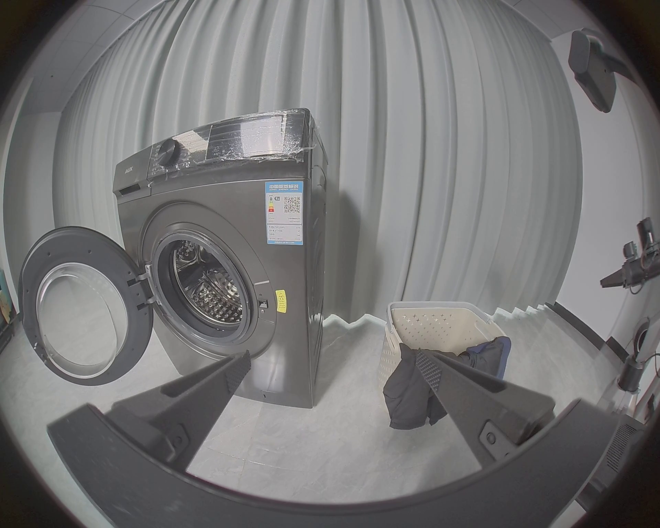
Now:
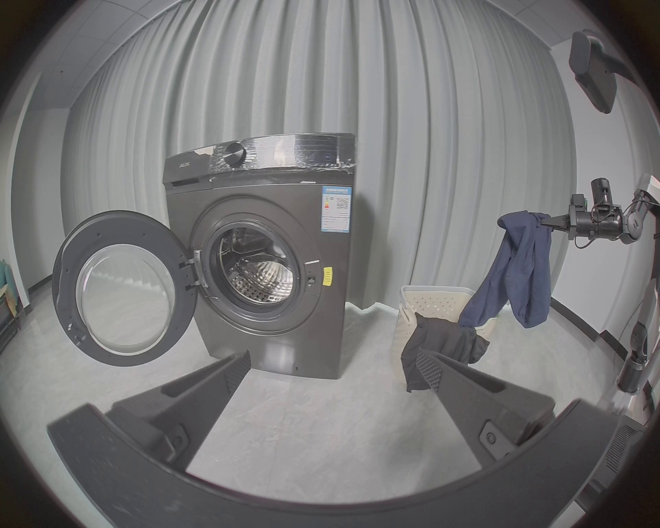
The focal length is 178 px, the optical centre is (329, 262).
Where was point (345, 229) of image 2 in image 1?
[298, 240]
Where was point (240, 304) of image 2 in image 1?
[197, 325]
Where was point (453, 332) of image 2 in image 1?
hidden
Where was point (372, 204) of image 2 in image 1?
[357, 203]
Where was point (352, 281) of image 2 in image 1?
[336, 292]
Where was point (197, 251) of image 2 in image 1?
[147, 265]
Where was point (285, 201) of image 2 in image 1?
[222, 206]
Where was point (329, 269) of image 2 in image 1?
[282, 293]
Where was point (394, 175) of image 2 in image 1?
[383, 171]
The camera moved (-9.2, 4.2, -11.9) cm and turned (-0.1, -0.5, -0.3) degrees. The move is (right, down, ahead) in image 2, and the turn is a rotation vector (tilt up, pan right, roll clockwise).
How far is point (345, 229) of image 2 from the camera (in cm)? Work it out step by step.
Same point in image 1: (298, 240)
Lens distortion: small
Corrected for the turn = (298, 240) rotated by (0.1, 0.5, 0.3) degrees = (300, 240)
Parallax in x = 300 - 345 = -45 px
Pixels from centre = 300 - 329 = -29 px
Depth = (focal length × move right - pixels from centre × move ahead) / parallax = (178 × (-9.2) - (-29) × (-11.9)) / (-45) = (-1637.6 - 345.1) / (-45) = -1982.7 / (-45) = 44.1 cm
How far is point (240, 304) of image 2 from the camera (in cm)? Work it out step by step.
Same point in image 1: (197, 325)
Lens distortion: too large to triangulate
Depth by eye ≈ 58.2 cm
